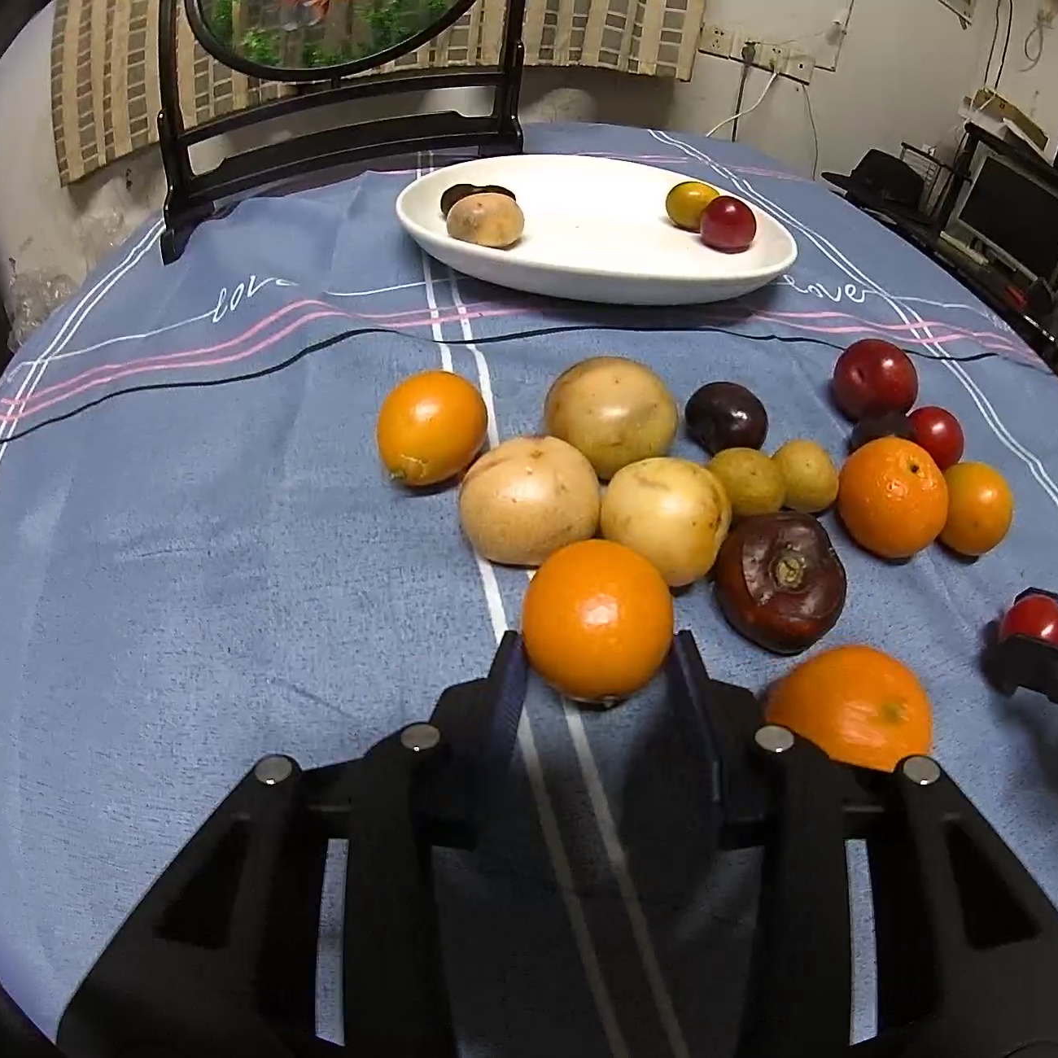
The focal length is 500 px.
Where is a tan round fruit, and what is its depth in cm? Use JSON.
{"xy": [529, 497], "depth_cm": 13.2}
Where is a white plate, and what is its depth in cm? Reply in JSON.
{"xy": [601, 237], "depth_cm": 29.2}
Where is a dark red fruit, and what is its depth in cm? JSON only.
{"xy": [727, 225], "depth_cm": 28.3}
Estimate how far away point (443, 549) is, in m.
0.145
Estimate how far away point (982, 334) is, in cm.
30.5
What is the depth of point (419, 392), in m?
0.146
